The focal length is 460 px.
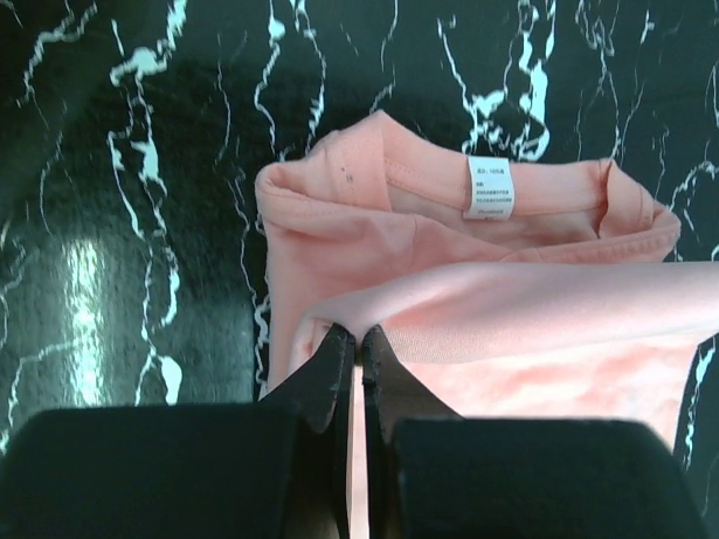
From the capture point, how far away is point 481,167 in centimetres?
22.4

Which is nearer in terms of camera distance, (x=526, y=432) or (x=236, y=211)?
(x=526, y=432)

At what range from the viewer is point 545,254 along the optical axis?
0.21 m

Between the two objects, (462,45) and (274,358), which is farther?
(462,45)

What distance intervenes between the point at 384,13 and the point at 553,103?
10.7 centimetres

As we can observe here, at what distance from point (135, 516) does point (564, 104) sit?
0.28 meters

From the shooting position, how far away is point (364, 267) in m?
0.19

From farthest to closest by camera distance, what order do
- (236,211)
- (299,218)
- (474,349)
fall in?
(236,211)
(299,218)
(474,349)

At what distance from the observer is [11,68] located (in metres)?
0.17

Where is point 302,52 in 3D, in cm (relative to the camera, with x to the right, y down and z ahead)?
(-2.6, -9.8, 20.5)

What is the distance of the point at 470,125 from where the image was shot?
0.780 feet

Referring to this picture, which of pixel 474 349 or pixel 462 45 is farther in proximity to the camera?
pixel 462 45

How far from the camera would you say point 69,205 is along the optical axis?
18.8 centimetres

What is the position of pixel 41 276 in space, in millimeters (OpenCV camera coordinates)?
(-132, 3, 190)

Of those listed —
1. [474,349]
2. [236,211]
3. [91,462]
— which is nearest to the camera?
[91,462]

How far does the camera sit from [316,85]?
210 millimetres

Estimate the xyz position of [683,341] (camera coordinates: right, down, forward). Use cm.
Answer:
(16.6, 3.7, 22.8)

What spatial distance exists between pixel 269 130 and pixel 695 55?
0.869 feet

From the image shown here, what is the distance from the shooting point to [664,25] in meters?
0.26

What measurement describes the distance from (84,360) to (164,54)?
0.14 m

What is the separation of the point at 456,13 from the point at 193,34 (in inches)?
4.91

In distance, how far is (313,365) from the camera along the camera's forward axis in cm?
10.2
